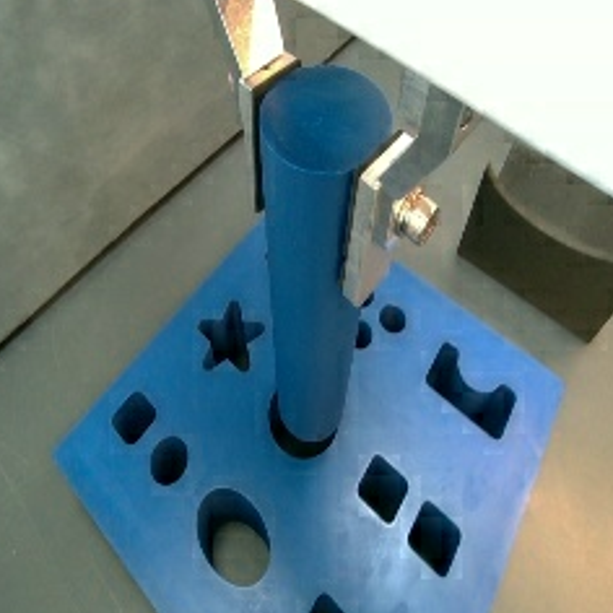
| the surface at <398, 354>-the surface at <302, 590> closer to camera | the surface at <302, 590> |
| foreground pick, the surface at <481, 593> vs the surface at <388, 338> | the surface at <481, 593> |
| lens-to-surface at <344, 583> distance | 20.6 cm |
